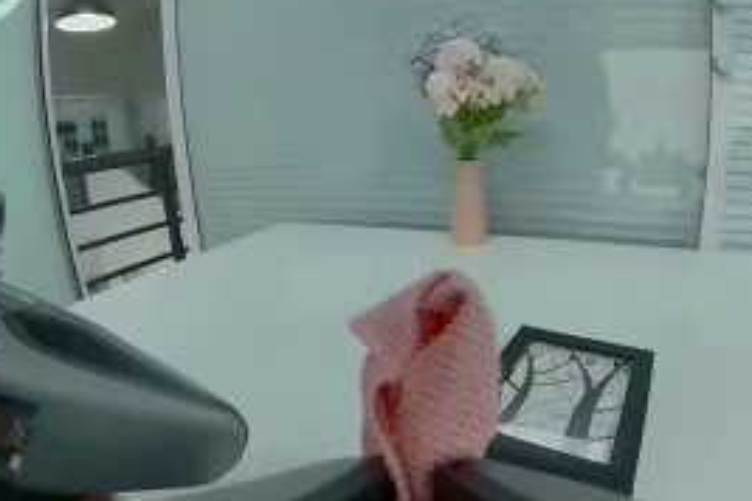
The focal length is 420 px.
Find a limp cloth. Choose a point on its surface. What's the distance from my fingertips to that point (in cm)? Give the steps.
Where the fingertips would meet: at (389, 446), depth ≈ 10.7 cm
Limp cloth: at (432, 356), depth ≈ 10.7 cm
Ahead = object depth - fingertip depth = 10.7 - 10.7 = 0.0 cm
Right of the fingertips ≈ 1.1 cm
Down from the fingertips ≈ -2.5 cm
Total distance = sqrt(ahead^2 + right^2 + down^2) = sqrt(0.0^2 + 1.1^2 + (-2.5)^2) = 2.7 cm
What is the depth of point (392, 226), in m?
0.793
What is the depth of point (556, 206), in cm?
66.6
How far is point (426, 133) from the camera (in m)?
0.719
